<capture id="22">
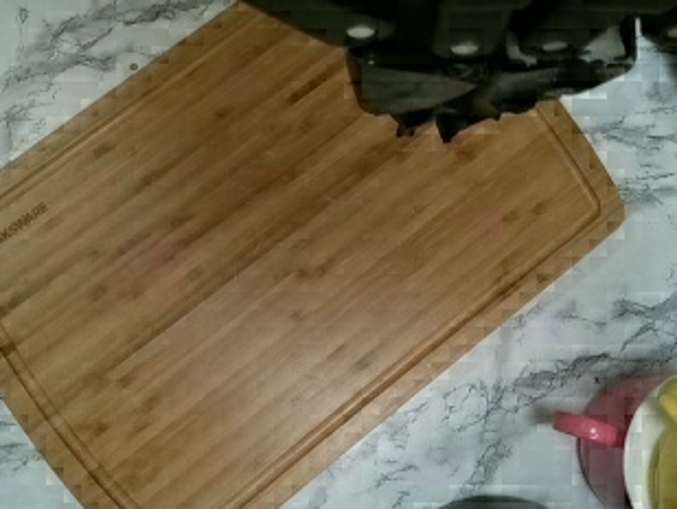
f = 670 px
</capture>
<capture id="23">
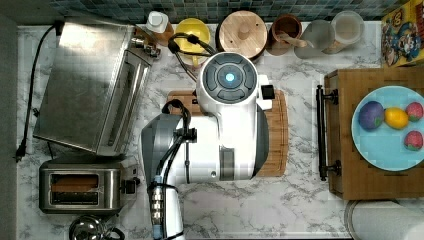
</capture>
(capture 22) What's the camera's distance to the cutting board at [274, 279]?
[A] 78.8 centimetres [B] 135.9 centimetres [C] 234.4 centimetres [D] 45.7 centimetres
D
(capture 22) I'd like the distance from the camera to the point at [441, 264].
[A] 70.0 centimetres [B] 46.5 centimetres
B
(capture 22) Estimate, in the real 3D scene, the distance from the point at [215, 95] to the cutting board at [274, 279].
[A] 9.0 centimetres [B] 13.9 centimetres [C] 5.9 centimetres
B
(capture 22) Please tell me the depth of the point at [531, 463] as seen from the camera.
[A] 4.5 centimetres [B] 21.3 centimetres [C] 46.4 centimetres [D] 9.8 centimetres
C
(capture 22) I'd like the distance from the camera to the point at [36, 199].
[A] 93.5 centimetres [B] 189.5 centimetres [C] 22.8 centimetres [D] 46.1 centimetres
D
